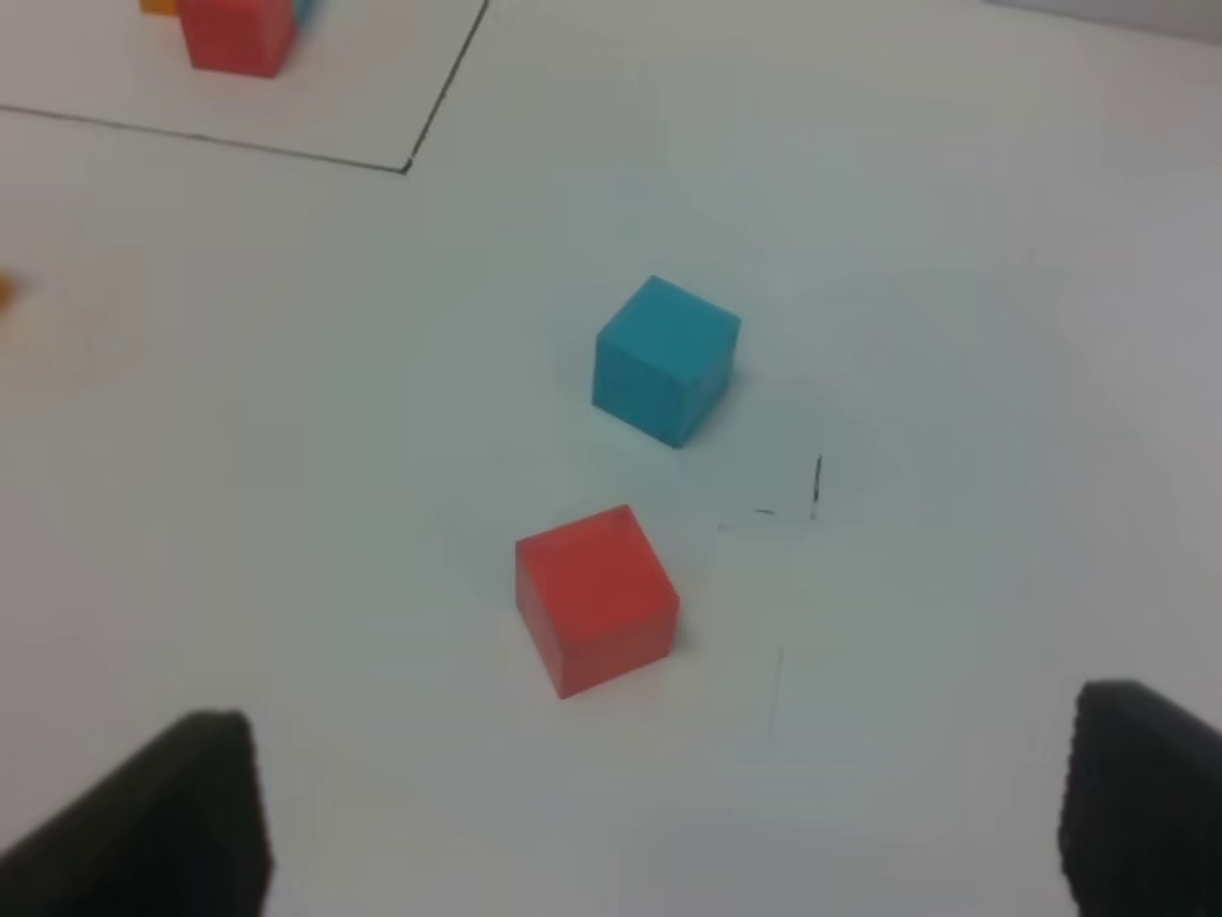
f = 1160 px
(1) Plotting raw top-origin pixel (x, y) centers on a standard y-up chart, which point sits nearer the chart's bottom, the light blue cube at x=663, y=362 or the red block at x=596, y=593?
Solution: the light blue cube
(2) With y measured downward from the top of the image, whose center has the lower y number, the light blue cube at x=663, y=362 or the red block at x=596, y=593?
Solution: the light blue cube
